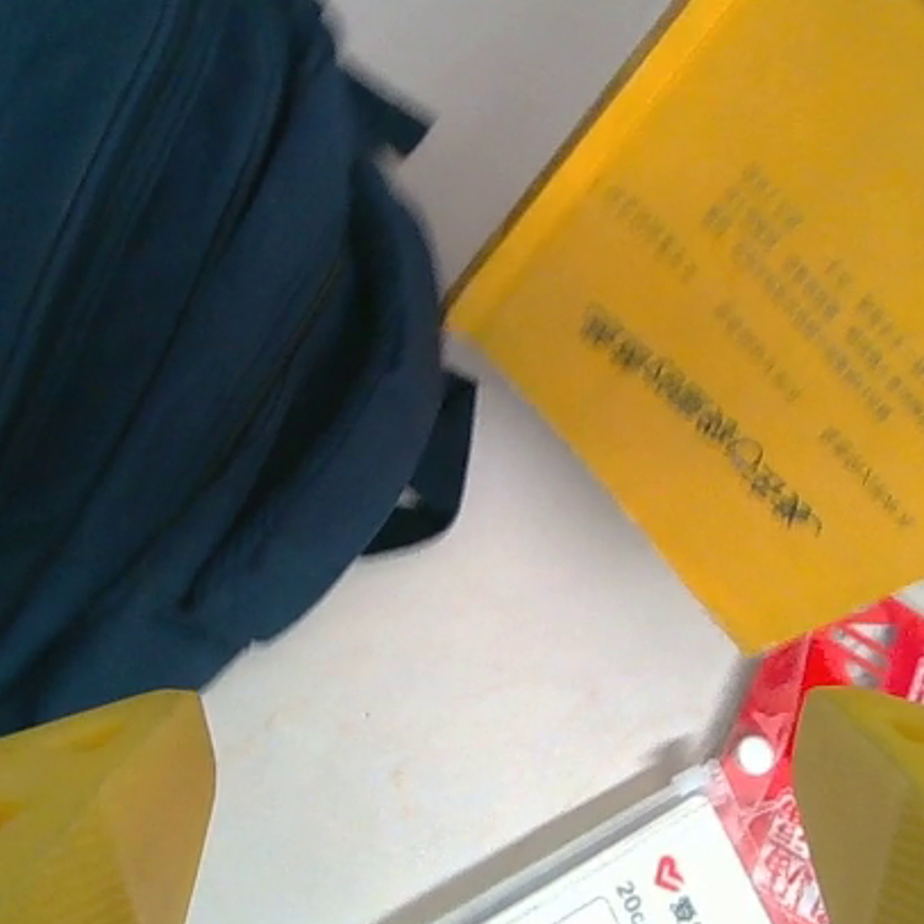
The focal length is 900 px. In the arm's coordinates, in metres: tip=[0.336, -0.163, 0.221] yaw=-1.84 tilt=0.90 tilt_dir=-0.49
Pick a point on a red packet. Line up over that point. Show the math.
Red packet: at (888, 648)
Going straight down, the gripper lands at: (324, 780)
Offset right in the picture ≈ 0.202 m
Offset up in the picture ≈ 0.044 m
Picture right, in the arm's axes = (cos(yaw), sin(yaw)) = (cos(-1.84), sin(-1.84)) = (-0.266, -0.964)
Picture up, in the arm's axes = (-sin(yaw), cos(yaw)) = (0.964, -0.266)
Move = offset right · picture right + offset up · picture up = 0.202 · (-0.266, -0.964) + 0.044 · (0.964, -0.266) = (-0.011, -0.206) m
Goal = tip + move = (0.336, -0.163) + (-0.011, -0.206) = (0.325, -0.369) m
Length of the move = √((-0.011)² + (-0.206)²) = 0.206 m
Already lined up (within 0.02 m)? 0.206 ≥ 0.02, so no
